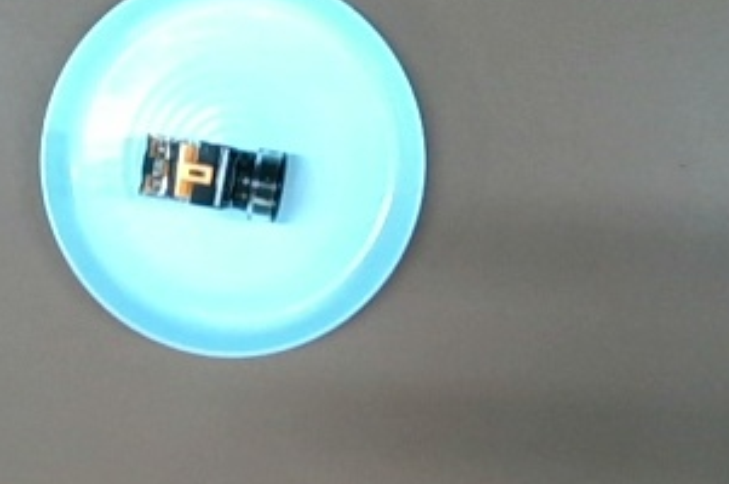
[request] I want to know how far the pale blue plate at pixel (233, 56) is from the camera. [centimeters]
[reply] The camera is 45.2 centimeters from the pale blue plate at pixel (233, 56).
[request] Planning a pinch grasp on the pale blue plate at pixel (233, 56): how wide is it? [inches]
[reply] I'd say 7.3 inches.
